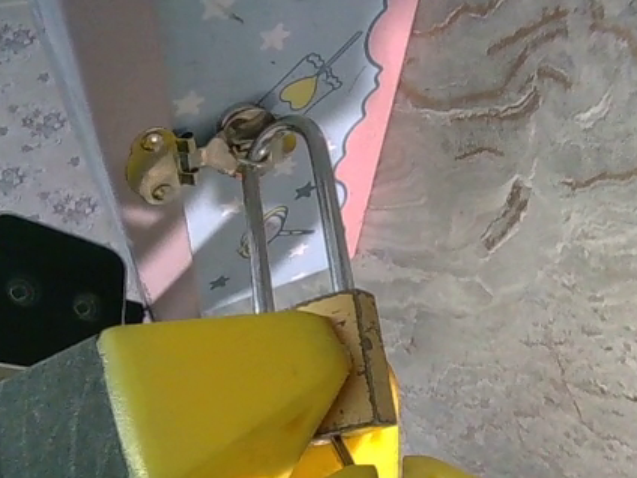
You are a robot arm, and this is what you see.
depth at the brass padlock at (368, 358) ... 9.5 cm
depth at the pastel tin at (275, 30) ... 12.7 cm
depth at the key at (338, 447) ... 9.7 cm
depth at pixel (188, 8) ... 11.7 cm
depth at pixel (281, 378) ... 8.8 cm
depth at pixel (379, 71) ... 14.9 cm
